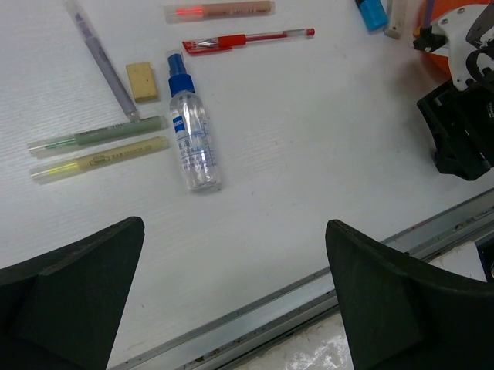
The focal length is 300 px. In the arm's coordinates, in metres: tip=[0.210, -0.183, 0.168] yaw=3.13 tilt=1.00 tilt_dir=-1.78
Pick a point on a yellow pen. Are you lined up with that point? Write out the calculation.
Yellow pen: at (67, 169)
Where the gripper would land if it went straight down: (192, 219)
Offset right in the image ≈ -0.110 m
Offset up in the image ≈ 0.044 m
Image right, in the arm's axes = (cos(yaw), sin(yaw)) = (cos(3.13), sin(3.13)) = (-1.000, 0.012)
Image up, in the arm's axes = (-sin(yaw), cos(yaw)) = (-0.012, -1.000)
Move = offset right * image right + offset up * image up = -0.110 * (-1.000, 0.012) + 0.044 * (-0.012, -1.000) = (0.109, -0.045) m
Goal = tip + move = (0.210, -0.183) + (0.109, -0.045) = (0.319, -0.228) m
Distance to move = sqrt(0.109^2 + (-0.045)^2) = 0.118 m
Lined up (within 0.02 m)? 0.118 >= 0.02, so no
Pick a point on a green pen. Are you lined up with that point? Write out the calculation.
Green pen: at (69, 142)
Where the gripper would land if it went straight down: (192, 219)
Offset right in the image ≈ -0.109 m
Offset up in the image ≈ 0.068 m
Image right, in the arm's axes = (cos(yaw), sin(yaw)) = (cos(3.13), sin(3.13)) = (-1.000, 0.012)
Image up, in the arm's axes = (-sin(yaw), cos(yaw)) = (-0.012, -1.000)
Move = offset right * image right + offset up * image up = -0.109 * (-1.000, 0.012) + 0.068 * (-0.012, -1.000) = (0.108, -0.069) m
Goal = tip + move = (0.210, -0.183) + (0.108, -0.069) = (0.318, -0.252) m
Distance to move = sqrt(0.108^2 + (-0.069)^2) = 0.128 m
Lined up (within 0.02 m)? 0.128 >= 0.02, so no
